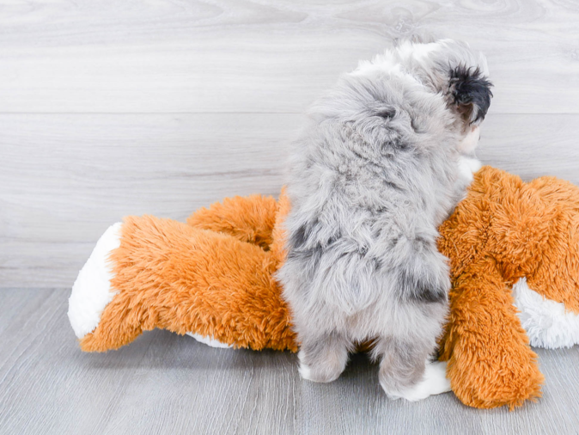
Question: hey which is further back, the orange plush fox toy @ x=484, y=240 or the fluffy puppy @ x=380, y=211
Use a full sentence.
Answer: In terms of distance to the camera, between the orange plush fox toy @ x=484, y=240 and the fluffy puppy @ x=380, y=211 the larger belongs to the orange plush fox toy.

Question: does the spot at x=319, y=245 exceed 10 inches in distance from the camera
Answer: Yes

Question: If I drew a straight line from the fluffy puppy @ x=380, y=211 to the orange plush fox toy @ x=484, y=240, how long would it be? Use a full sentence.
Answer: The distance from the fluffy puppy @ x=380, y=211 to the orange plush fox toy @ x=484, y=240 is 13.4 centimeters.

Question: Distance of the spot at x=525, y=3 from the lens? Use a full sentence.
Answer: Seen from the camera, the spot at x=525, y=3 lies at a depth of 76.8 centimeters.

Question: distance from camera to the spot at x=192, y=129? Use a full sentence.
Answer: Seen from the camera, the spot at x=192, y=129 lies at a depth of 79.5 centimeters.

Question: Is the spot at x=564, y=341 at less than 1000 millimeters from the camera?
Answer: Yes

